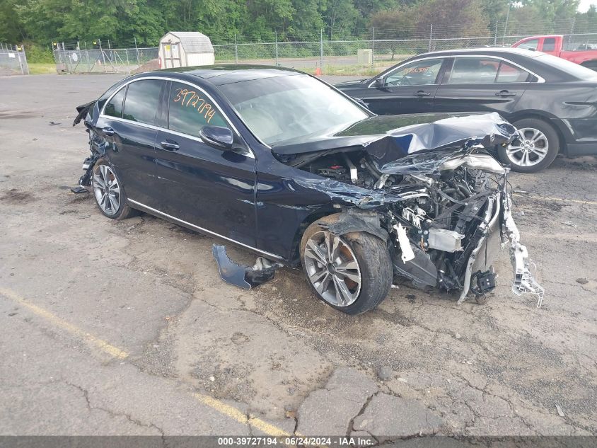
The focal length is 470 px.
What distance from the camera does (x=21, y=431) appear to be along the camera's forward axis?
273 cm

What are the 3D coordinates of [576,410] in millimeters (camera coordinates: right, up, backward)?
(1633, -1094, -2764)

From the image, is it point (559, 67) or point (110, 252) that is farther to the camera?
point (559, 67)

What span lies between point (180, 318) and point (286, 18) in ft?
179

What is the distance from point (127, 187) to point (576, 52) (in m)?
16.4

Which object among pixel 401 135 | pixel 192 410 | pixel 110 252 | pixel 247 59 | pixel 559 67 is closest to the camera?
pixel 192 410

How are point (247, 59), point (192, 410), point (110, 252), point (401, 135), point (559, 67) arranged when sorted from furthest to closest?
point (247, 59), point (559, 67), point (110, 252), point (401, 135), point (192, 410)

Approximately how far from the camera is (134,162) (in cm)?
519

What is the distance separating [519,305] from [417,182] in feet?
4.37

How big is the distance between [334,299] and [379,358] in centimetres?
66

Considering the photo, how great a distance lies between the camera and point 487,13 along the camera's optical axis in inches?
2050

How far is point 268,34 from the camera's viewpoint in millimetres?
52440

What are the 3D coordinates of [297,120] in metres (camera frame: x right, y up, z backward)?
(-0.01, 0.98, -4.48)

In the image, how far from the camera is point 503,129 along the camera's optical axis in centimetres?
414

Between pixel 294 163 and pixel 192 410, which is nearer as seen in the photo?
pixel 192 410

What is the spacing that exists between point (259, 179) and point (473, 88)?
5.06 meters

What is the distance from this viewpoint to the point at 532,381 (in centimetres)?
300

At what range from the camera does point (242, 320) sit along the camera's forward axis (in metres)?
3.78

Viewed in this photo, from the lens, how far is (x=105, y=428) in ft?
8.99

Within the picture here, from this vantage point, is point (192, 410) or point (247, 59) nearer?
point (192, 410)

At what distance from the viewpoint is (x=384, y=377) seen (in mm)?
3087

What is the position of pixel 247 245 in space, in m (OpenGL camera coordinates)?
(-0.46, -0.19, -4.30)

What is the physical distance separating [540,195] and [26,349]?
6.19m
